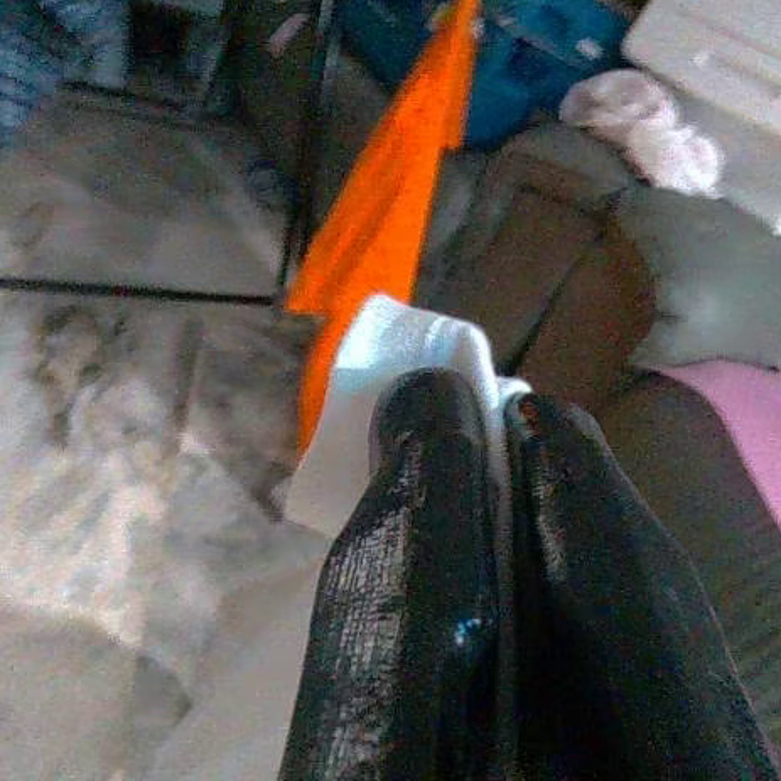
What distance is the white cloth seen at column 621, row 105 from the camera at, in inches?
33.6 inches.

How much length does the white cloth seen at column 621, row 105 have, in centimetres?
21.9 centimetres.

